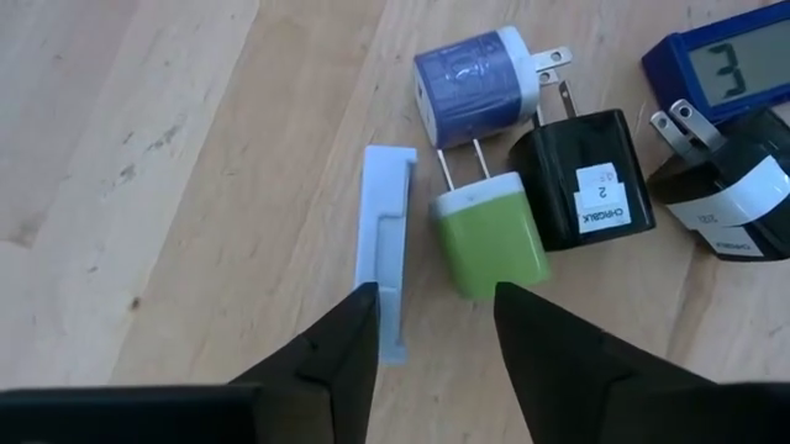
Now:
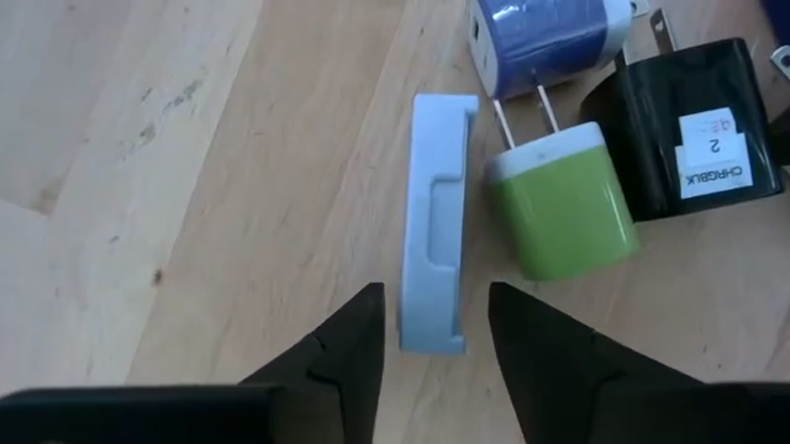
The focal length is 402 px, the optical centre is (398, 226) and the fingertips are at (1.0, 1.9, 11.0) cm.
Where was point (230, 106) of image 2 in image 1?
[206, 149]
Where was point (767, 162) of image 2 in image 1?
[641, 205]
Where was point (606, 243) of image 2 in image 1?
[524, 269]
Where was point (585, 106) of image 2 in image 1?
[511, 155]
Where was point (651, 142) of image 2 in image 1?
[557, 188]
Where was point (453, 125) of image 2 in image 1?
[396, 172]
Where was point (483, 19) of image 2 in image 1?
[423, 85]
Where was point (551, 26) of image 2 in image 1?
[477, 94]
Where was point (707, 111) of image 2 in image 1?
[596, 165]
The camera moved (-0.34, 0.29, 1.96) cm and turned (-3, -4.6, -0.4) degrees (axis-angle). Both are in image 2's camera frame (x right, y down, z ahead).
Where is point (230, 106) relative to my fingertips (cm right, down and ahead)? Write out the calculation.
In image 1: (206, 149)
Lens distortion: small
Without the rotation = (206, 149) rotated by (3, 4.6, 0.4) degrees = (243, 129)
Disparity in y = 129 - 106 = 23 px
Pixels from centre = 129 - 226 = -97 px
Depth = (focal length × move down - pixels from centre × move ahead) / disparity = (402 × 0.29 - (-97) × 1.96) / 23 = (116.58 - (-190.12)) / 23 = 306.7 / 23 = 13.3 cm
Right of the camera = (x - centre x) × depth / focal length = (230 - 398) × 13.3 / 402 = -5.6 cm
Down from the camera = (y - centre y) × depth / focal length = (106 - 226) × 13.3 / 402 = -4.0 cm
Offset = (right, down, depth) - fingertips = (-5.6, -4.0, 13.3) - (1.0, 1.9, 11.0) = (-6.6, -5.9, 2.3) cm
Between the fingers? no
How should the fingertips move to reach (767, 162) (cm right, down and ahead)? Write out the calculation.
In image 1: (641, 205)
Lens distortion: small
Without the rotation = (641, 205) rotated by (3, 4.6, 0.4) degrees = (689, 184)
Disparity in x = 689 - 767 = -78 px
Pixels from centre = 689 - 398 = 291 px
Depth = (focal length × move right - pixels from centre × move ahead) / disparity = (402 × (-0.34) - 291 × 1.96) / (-78) = (-136.68 - 570.36) / (-78) = -707.04 / (-78) = 9.1 cm
Right of the camera = (x - centre x) × depth / focal length = (767 - 398) × 9.1 / 402 = 8.4 cm
Down from the camera = (y - centre y) × depth / focal length = (162 - 226) × 9.1 / 402 = -1.4 cm
Offset = (right, down, depth) - fingertips = (8.4, -1.4, 9.1) - (1.0, 1.9, 11.0) = (7.4, -3.3, -1.9) cm
Between the fingers? no
